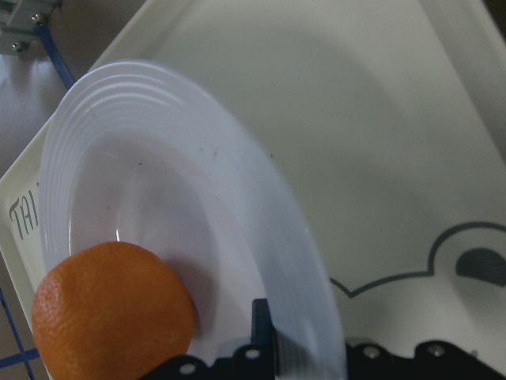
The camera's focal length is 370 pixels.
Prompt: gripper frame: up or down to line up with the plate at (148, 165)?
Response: up

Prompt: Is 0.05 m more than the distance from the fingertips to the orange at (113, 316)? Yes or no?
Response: no

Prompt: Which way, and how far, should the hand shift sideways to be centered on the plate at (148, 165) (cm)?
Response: left 6

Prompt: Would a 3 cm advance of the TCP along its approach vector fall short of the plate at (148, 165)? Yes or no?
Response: no

